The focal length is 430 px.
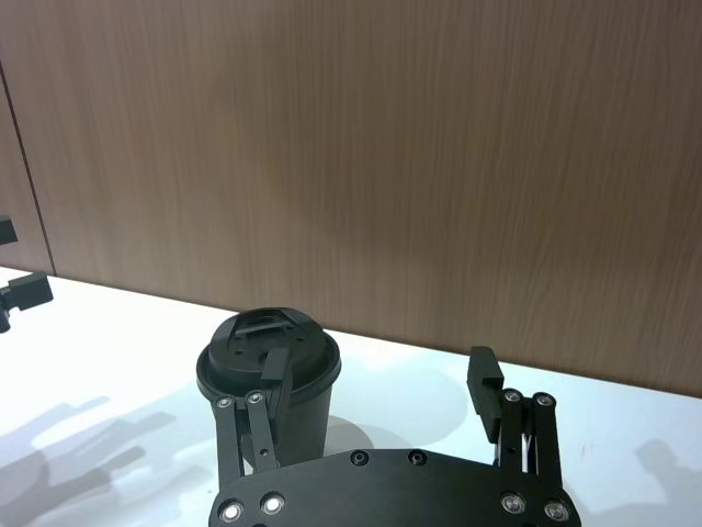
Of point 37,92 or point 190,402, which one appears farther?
point 37,92

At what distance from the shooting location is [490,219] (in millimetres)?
390

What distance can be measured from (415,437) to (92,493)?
0.23 metres

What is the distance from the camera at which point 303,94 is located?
40.3cm

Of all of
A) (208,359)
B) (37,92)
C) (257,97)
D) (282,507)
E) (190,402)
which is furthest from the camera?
(37,92)

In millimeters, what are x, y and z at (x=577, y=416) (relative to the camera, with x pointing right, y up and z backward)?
(191, -130, -363)

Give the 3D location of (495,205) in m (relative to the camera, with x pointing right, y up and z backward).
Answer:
(0.127, 0.052, -0.385)

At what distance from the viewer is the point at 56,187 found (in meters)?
0.56

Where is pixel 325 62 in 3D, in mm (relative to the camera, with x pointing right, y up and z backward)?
(-25, 181, -385)

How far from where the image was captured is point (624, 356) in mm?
397

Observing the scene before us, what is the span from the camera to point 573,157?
13.77 inches

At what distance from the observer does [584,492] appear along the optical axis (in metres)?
0.30

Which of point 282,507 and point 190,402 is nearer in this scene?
point 282,507

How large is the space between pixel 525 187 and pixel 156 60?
1.265 feet

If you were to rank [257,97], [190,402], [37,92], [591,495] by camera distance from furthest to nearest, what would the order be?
[37,92]
[257,97]
[190,402]
[591,495]

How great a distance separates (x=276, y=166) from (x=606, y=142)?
29.6 cm

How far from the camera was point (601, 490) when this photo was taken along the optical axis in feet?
0.99

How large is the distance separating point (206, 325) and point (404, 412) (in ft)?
0.85

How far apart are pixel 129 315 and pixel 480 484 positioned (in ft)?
1.70

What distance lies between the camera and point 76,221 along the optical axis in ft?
1.87

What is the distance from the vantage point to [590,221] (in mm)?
364

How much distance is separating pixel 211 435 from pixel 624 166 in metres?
0.39

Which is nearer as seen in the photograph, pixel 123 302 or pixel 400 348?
pixel 400 348
